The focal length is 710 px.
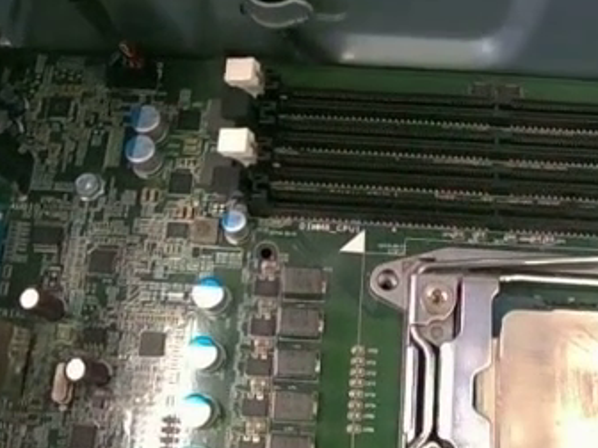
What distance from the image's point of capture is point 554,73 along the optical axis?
0.197m

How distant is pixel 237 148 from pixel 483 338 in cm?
7.6

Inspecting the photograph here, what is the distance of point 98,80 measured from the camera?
206 millimetres

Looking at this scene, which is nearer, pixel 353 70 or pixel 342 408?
pixel 342 408

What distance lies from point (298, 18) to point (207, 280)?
2.84 inches

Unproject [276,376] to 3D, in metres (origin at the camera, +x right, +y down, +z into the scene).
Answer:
(-0.005, 0.037, 0.172)

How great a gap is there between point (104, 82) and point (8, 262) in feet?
0.186

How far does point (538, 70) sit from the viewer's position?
0.197 metres

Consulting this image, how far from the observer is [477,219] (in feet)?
0.601

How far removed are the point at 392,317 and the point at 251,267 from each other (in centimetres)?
3.9

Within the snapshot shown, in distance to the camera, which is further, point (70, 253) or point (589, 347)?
point (70, 253)

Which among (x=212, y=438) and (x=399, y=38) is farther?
(x=399, y=38)

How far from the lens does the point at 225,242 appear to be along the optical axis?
0.188 m

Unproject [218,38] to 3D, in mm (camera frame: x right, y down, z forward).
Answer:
(-22, -51, 199)

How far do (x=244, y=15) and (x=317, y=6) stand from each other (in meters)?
0.019

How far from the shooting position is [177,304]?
0.603 ft

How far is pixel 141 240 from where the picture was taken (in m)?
0.190

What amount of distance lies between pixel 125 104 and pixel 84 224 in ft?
0.120

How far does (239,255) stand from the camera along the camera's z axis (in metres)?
0.187

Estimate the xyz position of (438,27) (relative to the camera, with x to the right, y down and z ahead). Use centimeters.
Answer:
(3.8, -5.3, 19.1)

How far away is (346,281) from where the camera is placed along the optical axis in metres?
0.182
